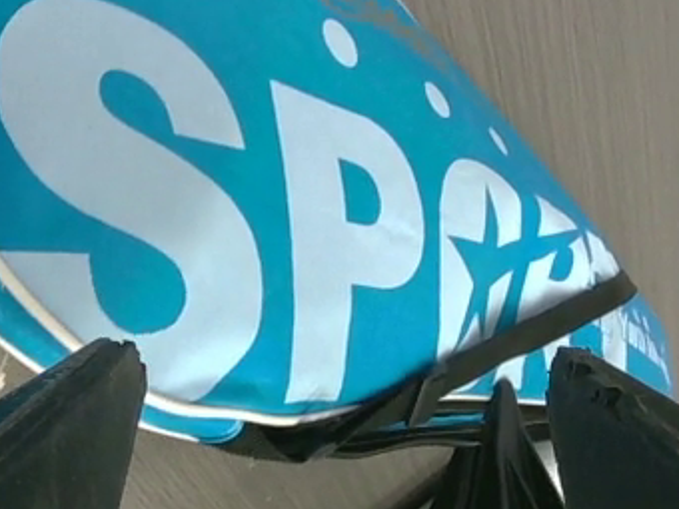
Measured against the claw, the bag at pixel (118, 84) lies left.
The axial distance from the jaws to the bag at pixel (118, 84) is 0.08m.
